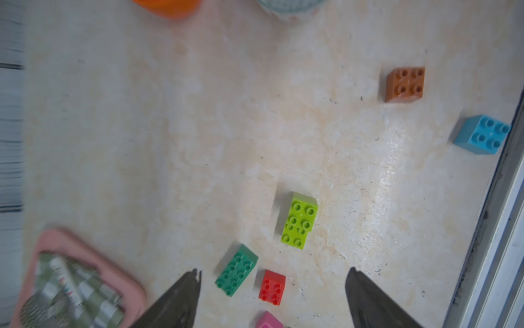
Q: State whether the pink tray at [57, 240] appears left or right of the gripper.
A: Hmm, left.
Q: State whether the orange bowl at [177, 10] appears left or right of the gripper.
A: Hmm, left.
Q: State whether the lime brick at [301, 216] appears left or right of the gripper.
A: Hmm, right.
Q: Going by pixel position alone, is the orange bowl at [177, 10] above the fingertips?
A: Yes.
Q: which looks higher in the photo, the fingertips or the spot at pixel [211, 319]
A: The fingertips are higher in the photo.
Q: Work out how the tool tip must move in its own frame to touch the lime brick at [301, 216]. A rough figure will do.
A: It's 0.04 metres right, 0.05 metres down and 0.11 metres forward in the gripper's frame.
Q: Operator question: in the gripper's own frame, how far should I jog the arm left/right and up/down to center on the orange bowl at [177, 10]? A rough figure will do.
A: It's 0.10 metres left and 0.15 metres up.
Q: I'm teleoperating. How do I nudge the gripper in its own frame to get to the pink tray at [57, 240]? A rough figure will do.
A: In the end effector's own frame, reaching the pink tray at [57, 240] takes a move of 0.35 metres left, 0.14 metres down and 0.16 metres forward.
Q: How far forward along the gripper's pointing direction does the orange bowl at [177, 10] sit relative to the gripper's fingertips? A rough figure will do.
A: 0.20 metres.
